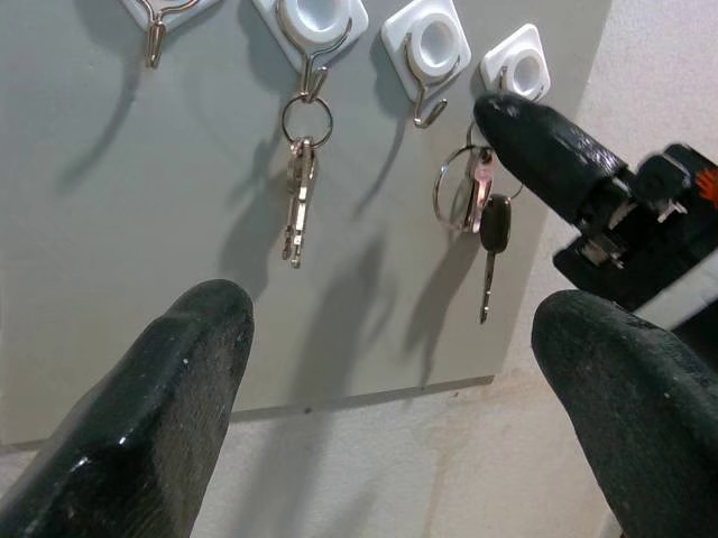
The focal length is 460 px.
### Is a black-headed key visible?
Yes

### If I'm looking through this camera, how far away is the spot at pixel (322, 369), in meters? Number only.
0.26

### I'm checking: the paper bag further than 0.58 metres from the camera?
No paper bag in view

